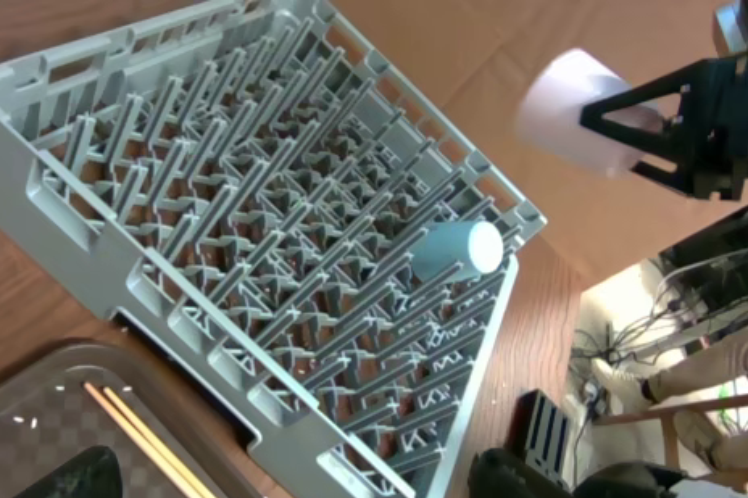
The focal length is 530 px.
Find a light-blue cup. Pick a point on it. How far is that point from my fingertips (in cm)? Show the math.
Where the fingertips would meet: at (295, 475), depth: about 9.5 cm
Light-blue cup: at (466, 242), depth: about 56.1 cm
Forward = object depth - fingertip depth = 56.1 - 9.5 = 46.6 cm
Right of the fingertips: about 17.9 cm
Down from the fingertips: about -8.5 cm
Straight-line distance = sqrt(forward^2 + right^2 + down^2) = sqrt(46.6^2 + 17.9^2 + (-8.5)^2) = 50.6 cm
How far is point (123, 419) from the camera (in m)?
0.382
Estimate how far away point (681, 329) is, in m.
2.538
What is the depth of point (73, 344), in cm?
38.6
